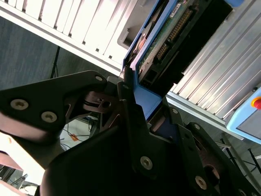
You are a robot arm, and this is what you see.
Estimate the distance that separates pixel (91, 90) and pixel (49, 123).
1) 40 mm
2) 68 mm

1

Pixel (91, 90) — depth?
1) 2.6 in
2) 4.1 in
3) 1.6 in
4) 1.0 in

2

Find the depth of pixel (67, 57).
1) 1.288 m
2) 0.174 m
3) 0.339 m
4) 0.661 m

1

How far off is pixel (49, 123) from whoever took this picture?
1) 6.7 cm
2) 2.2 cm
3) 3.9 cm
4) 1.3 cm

1

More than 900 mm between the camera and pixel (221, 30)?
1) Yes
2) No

2

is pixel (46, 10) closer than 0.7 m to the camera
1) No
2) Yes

2

